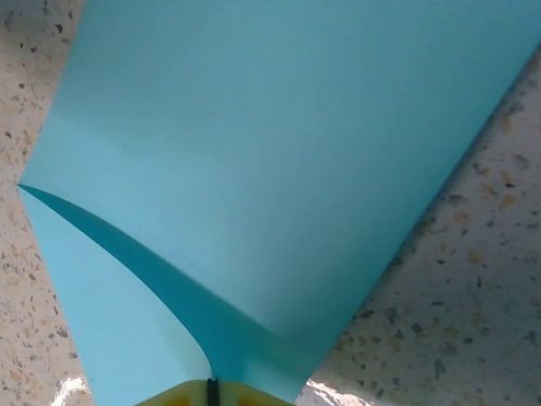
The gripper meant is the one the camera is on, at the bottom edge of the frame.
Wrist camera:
Prompt: Am I supposed to move up or down in my camera frame to point at the light-blue paper plane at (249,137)?
Response: up

Prompt: Project the fingertip-to-light-blue paper plane vector onto the approach axis: how long is it (metres)? Leave out the unit.
Response: 0.033

